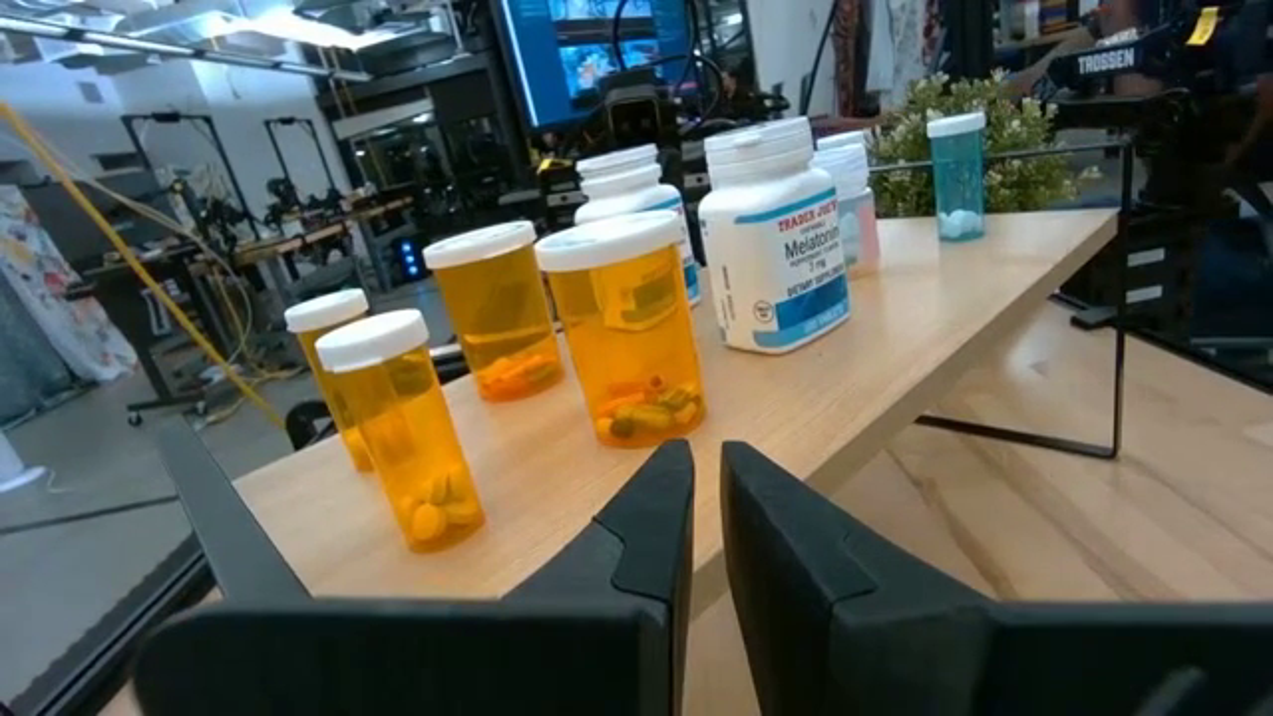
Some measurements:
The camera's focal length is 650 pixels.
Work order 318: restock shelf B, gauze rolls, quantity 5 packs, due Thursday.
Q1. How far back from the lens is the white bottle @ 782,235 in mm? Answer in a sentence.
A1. The range from the camera to the white bottle @ 782,235 is 240 millimetres.

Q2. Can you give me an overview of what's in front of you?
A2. A light wooden surface in front of my gripper holds a group of pill bottles and supplement containers, with a leafy plant behind them. Beyond that is a busy workshop with a lit screen, cables, a yellow cord and equipment on tables.

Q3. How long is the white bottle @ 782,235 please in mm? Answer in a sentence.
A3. In real life, the white bottle @ 782,235 is about 85 millimetres long.

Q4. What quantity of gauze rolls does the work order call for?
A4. The work order calls for 5 packs of gauze rolls.

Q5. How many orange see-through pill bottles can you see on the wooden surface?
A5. There are four orange see-through pill bottles.

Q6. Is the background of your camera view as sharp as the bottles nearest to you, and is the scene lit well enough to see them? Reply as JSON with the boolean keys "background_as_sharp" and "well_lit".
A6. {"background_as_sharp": false, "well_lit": true}

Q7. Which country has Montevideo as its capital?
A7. Montevideo is the capital of Uruguay.

